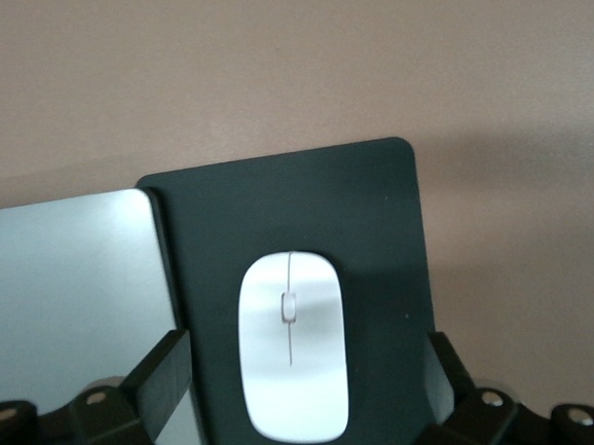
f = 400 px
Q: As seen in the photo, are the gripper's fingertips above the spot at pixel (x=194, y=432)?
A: yes
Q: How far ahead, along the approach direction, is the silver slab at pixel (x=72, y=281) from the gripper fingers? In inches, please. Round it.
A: about 3 in
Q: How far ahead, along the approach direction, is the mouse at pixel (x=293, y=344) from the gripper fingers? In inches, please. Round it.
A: about 2 in
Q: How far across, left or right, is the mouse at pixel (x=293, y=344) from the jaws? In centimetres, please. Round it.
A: 1 cm to the left
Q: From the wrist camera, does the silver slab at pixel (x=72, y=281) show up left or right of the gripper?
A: left
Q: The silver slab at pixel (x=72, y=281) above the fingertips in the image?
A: yes
